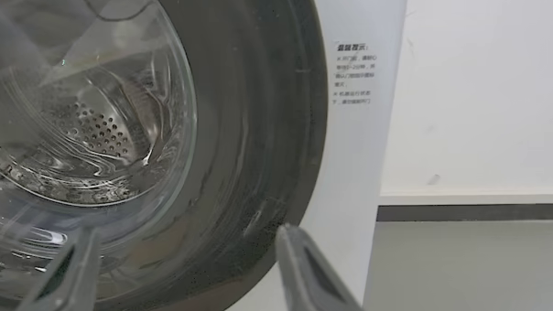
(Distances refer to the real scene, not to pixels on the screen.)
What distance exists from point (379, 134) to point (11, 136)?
0.366 metres

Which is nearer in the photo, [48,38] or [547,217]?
[48,38]

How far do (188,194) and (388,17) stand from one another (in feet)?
0.691

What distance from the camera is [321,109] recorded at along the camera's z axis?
34.1 centimetres

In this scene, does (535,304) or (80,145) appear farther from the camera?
(535,304)

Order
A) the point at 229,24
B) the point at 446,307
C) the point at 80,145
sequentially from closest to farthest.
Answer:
the point at 229,24 < the point at 80,145 < the point at 446,307

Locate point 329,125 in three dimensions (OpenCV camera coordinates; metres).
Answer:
(0.042, -0.024, 0.399)

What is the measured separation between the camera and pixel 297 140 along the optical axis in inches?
13.80

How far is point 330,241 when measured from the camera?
17.46 inches

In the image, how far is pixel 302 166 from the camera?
357 mm

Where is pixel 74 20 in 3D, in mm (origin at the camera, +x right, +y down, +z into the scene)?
(-181, -123, 394)

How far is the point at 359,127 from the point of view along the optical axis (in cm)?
40.3

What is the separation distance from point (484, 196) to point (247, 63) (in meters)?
0.938

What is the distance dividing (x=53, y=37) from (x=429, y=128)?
840 millimetres

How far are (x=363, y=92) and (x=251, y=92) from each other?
98 millimetres

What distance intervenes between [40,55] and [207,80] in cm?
18.4

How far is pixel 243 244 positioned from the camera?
38.8 centimetres

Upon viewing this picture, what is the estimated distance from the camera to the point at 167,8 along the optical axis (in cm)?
33.7

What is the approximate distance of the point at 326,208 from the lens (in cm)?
43.0

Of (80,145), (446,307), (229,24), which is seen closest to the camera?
(229,24)

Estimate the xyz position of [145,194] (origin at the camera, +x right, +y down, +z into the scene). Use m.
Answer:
(-0.132, 0.038, 0.438)

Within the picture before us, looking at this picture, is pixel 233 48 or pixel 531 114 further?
pixel 531 114

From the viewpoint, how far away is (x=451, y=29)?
971 millimetres
